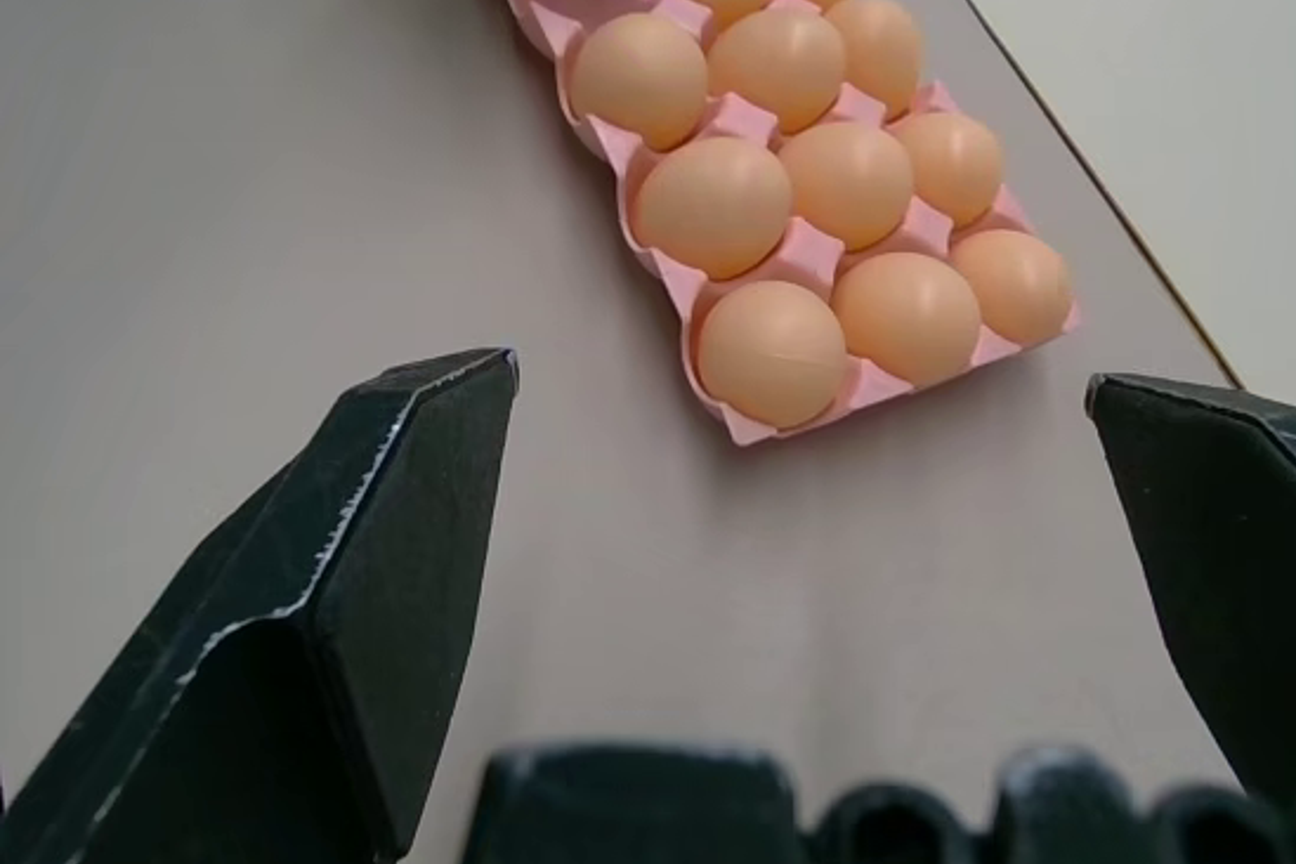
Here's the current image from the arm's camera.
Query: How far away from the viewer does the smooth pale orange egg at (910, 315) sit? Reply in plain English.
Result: The smooth pale orange egg at (910, 315) is at a depth of 25.5 centimeters.
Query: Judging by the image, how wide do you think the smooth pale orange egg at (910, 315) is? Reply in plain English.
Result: A gripper closing on the smooth pale orange egg at (910, 315) needs an opening of about 4.1 centimeters.
